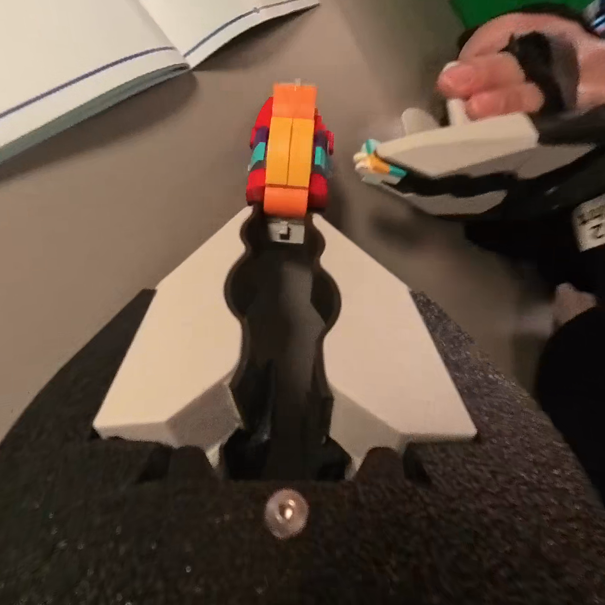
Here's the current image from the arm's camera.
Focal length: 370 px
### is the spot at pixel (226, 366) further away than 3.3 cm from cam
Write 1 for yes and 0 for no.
1

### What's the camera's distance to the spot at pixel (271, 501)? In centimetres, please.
Around 5.5 cm.

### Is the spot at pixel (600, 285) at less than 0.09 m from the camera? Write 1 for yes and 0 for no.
0

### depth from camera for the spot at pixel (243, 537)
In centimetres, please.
Looks like 5.1 cm.

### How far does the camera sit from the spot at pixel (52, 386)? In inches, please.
I'd estimate 2.8 in.

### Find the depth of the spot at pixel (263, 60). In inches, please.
Roughly 6.7 in from the viewpoint.

